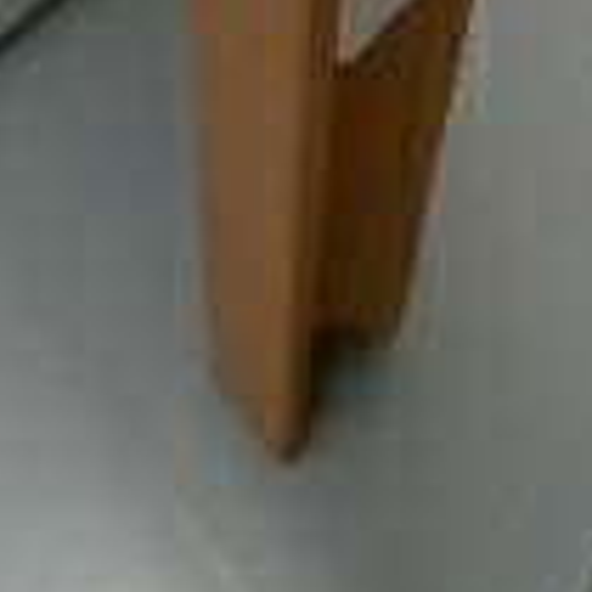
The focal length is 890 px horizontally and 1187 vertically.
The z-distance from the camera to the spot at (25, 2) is 276 millimeters.
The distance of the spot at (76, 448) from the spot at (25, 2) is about 113 millimeters.
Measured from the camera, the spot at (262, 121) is 143 millimeters away.
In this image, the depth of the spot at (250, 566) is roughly 226 millimeters.
